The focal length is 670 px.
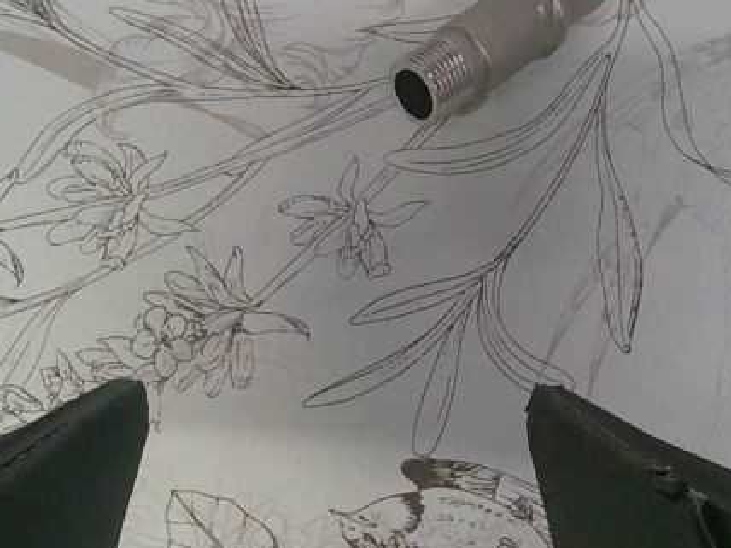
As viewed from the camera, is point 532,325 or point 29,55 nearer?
point 532,325

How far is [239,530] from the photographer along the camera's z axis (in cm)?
20.0

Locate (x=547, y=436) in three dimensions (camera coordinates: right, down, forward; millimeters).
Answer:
(38, 34, 140)

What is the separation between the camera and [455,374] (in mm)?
205

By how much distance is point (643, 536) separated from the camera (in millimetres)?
94

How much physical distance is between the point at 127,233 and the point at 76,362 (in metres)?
0.045

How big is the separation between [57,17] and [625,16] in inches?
7.50

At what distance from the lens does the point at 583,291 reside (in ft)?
0.682

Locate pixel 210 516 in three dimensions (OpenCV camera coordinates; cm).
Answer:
(-4.8, 7.5, 20.1)

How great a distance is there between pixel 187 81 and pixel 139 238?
2.17 inches

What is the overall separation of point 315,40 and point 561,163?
90mm

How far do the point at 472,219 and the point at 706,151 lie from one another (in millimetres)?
76

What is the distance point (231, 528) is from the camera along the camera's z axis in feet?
0.655

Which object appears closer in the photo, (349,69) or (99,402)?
(99,402)

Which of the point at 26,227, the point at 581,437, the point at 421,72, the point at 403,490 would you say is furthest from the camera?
the point at 26,227

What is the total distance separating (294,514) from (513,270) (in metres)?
0.101

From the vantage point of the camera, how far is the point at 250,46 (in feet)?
0.746

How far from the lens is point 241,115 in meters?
0.223

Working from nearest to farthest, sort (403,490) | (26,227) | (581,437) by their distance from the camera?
1. (581,437)
2. (403,490)
3. (26,227)

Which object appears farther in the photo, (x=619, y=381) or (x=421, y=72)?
(x=619, y=381)

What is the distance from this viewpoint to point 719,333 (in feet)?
0.668

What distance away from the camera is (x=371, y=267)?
0.696 ft

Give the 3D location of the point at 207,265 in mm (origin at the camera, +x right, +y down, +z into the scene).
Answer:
(-51, -2, 215)
